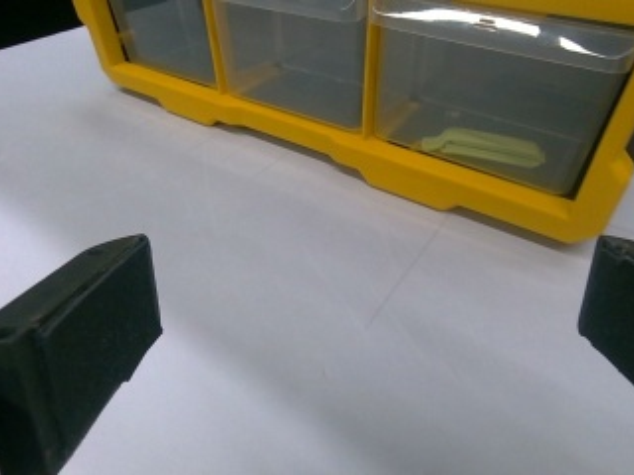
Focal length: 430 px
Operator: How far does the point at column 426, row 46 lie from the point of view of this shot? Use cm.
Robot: roughly 20.9 centimeters
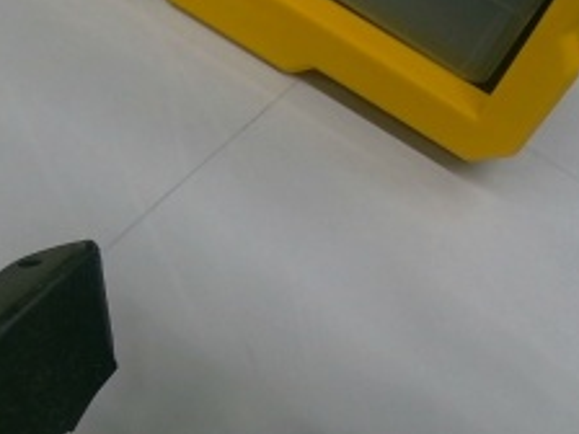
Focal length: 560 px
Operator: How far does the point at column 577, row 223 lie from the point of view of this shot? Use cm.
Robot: roughly 18.8 centimeters
